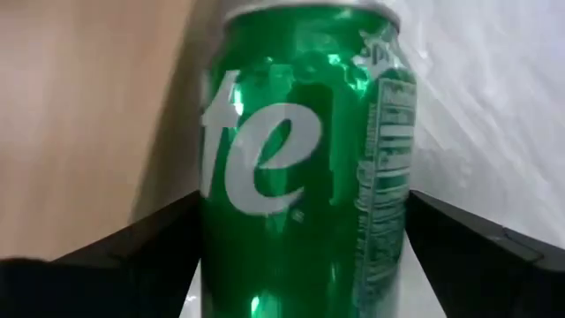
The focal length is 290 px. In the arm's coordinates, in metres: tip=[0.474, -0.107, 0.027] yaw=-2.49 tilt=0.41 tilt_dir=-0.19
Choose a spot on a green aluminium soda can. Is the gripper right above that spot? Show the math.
Green aluminium soda can: pixel (300, 159)
Spot straight below the gripper: (309, 207)
Error right in the picture ≈ 0.006 m (measured in the arm's xy plane; from this camera angle, the point appears left of the landing spot)
Error up in the picture ≈ 0.021 m
Picture right, in the arm's axes = (cos(yaw), sin(yaw)) = (cos(-2.49), sin(-2.49)) = (-0.795, -0.606)
Picture up, in the arm's axes = (-sin(yaw), cos(yaw)) = (0.606, -0.795)
Move = error right * picture right + error up * picture up = 0.006 * (-0.795, -0.606) + 0.021 * (0.606, -0.795) = (0.008, -0.020) m
New position = tip + move = (0.474, -0.107) + (0.008, -0.020) = (0.482, -0.127) m
Length of the move = sqrt(0.008^2 + (-0.020)^2) = 0.022 m
Lined up (within 0.02 m)? 0.022 >= 0.02, so no
